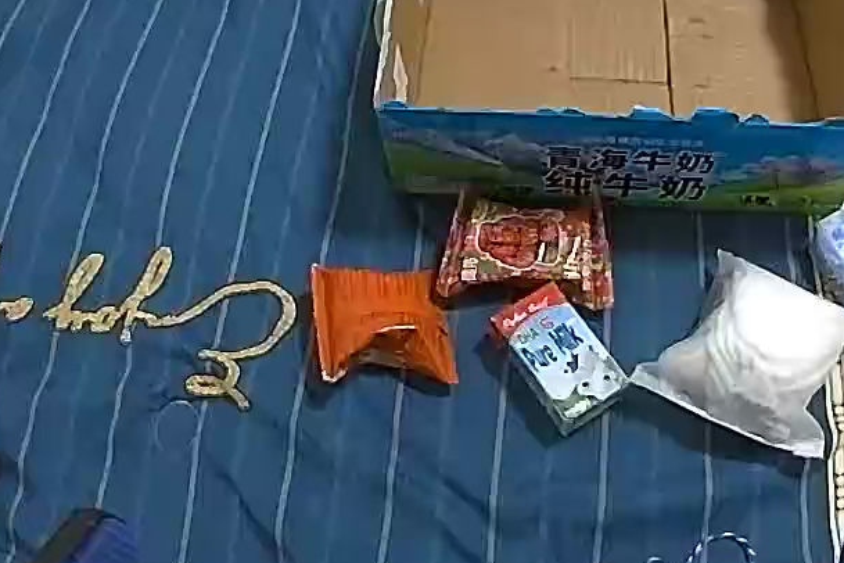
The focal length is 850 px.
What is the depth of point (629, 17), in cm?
67.8
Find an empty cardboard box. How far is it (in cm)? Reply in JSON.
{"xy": [625, 21], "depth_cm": 67.6}
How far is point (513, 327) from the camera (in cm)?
52.9
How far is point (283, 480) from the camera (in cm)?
50.6
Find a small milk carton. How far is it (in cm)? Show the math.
Position in the image: (560, 361)
Opposite edges: (516, 301), (599, 411)
Apparent size = sqrt((599 - 516)**2 + (411 - 301)**2) = 138 px
Real size ~ 8.6 cm
Depth = focal length * real size / apparent size = 850 * 8.6 / 138 = 53.0 cm
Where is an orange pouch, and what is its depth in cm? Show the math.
Position in the image: (380, 326)
Opposite edges: (310, 323), (444, 325)
Apparent size = sqrt((444 - 310)**2 + (325 - 323)**2) = 134 px
Real size ~ 8.5 cm
Depth = focal length * real size / apparent size = 850 * 8.5 / 134 = 53.9 cm
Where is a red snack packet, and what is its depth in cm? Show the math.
Position in the image: (525, 246)
Opposite edges: (445, 246), (611, 260)
Apparent size = sqrt((611 - 445)**2 + (260 - 246)**2) = 167 px
Real size ~ 11.0 cm
Depth = focal length * real size / apparent size = 850 * 11.0 / 167 = 56.0 cm
